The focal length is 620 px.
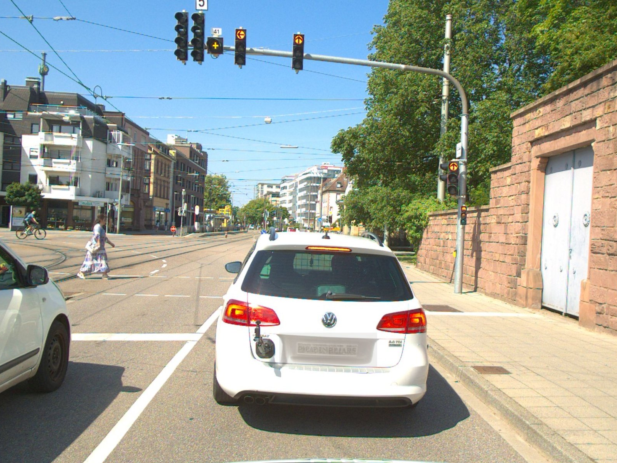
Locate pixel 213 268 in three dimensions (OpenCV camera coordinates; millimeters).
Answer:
(-3264, 1220, 21473)

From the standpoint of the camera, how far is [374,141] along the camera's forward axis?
1030 inches

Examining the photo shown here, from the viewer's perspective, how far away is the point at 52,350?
5544mm

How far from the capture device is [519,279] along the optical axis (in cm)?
1296

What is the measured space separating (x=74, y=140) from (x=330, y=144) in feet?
159

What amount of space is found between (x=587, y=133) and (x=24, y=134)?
2807 inches

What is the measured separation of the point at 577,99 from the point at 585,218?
1937 mm

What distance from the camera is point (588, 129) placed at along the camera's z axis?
10328 mm

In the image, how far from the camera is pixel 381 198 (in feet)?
138

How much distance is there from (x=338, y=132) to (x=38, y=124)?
53.0 m

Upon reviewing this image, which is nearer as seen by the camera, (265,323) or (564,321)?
(265,323)

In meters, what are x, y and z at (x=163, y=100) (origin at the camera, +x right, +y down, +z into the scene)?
(-5.04, -4.33, 21.67)

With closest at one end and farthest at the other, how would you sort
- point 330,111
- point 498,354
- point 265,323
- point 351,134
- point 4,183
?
1. point 265,323
2. point 498,354
3. point 351,134
4. point 330,111
5. point 4,183

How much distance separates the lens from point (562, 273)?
456 inches

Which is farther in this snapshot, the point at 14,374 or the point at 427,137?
the point at 427,137

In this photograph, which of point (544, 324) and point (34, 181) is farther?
point (34, 181)

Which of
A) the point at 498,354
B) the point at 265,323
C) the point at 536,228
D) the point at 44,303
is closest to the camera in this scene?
the point at 265,323

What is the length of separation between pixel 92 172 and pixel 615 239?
226 ft

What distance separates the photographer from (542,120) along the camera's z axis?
39.8 feet

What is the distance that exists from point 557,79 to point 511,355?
37.4 feet

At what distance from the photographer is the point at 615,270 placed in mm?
9170

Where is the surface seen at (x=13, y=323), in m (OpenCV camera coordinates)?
(-2.18, 0.65, 4.62)

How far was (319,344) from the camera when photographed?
458 cm
